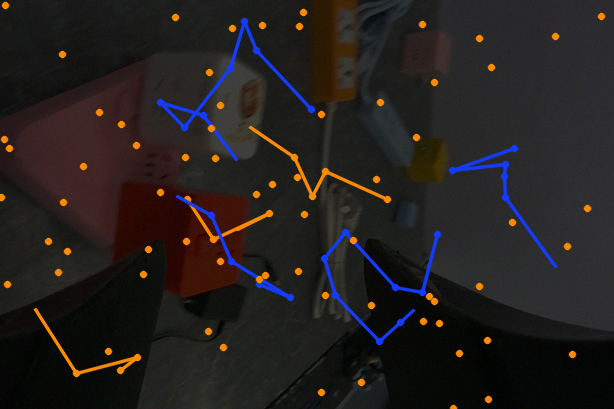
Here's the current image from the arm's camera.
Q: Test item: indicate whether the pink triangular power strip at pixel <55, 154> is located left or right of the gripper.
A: Left, no doubt.
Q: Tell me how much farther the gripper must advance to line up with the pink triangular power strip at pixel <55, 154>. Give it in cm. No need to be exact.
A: The pink triangular power strip at pixel <55, 154>: 6cm.
